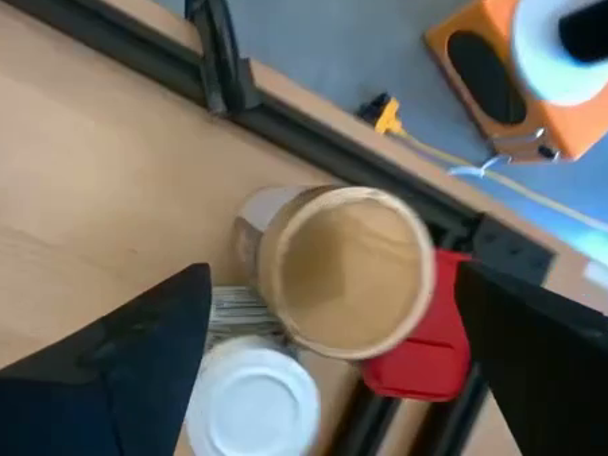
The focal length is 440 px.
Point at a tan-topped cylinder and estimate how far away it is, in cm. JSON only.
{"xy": [335, 244], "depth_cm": 14.7}
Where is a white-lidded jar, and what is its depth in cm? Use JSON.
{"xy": [254, 400], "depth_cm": 14.7}
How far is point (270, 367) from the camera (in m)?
0.148
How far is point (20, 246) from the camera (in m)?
0.219
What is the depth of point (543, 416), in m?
0.076
